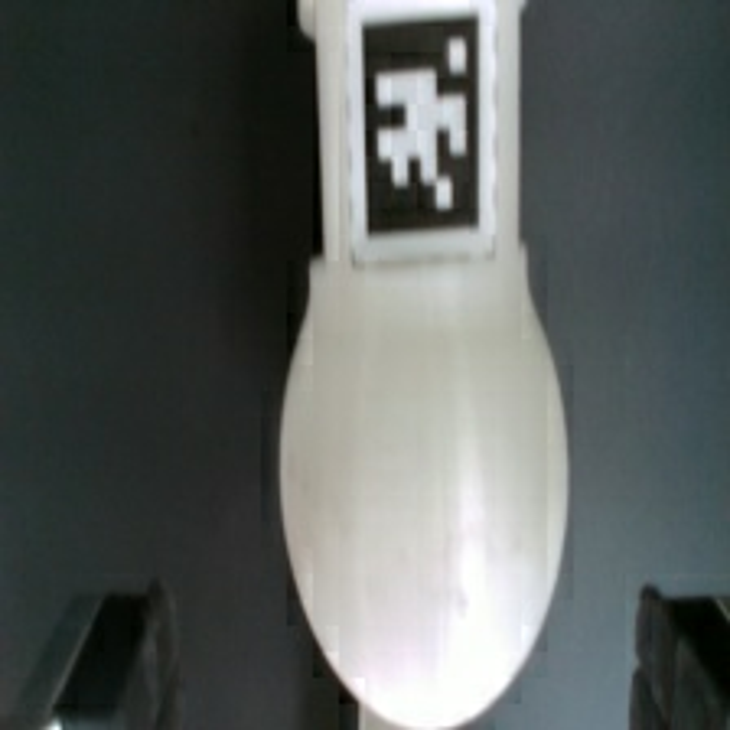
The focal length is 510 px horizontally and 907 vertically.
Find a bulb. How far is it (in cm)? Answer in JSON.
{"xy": [425, 461], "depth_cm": 8.7}
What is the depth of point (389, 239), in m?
0.091
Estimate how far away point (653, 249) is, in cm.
13.9
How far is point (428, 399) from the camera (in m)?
0.087
